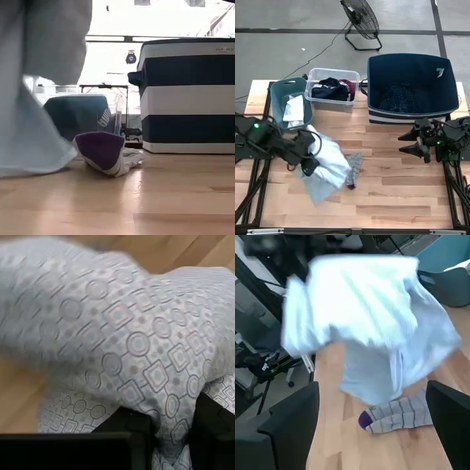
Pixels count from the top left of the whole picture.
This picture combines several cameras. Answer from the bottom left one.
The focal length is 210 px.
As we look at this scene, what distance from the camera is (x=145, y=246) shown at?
39.1 cm

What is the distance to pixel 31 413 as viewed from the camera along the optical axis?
13.07 inches

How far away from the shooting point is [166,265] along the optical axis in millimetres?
412

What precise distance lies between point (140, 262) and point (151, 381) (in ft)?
1.175

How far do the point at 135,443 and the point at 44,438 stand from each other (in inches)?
0.68

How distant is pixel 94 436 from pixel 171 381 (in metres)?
0.048

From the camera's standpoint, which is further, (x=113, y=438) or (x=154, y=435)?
(x=154, y=435)

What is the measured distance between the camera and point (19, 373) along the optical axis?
0.323m

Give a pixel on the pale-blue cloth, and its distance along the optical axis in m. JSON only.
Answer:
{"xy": [171, 421], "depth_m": 0.072}

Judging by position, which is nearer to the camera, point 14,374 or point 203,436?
point 203,436

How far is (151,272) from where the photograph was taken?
398mm

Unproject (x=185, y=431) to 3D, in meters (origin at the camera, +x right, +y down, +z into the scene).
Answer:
(0.025, 0.029, 0.073)

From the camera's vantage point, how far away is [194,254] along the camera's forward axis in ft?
1.434

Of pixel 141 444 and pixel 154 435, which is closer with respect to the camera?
pixel 141 444

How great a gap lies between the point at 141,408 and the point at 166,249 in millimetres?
417

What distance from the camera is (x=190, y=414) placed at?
0.069 meters

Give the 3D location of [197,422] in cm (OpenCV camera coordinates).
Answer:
(2.6, 2.3, 6.6)

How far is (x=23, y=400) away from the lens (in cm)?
32.8
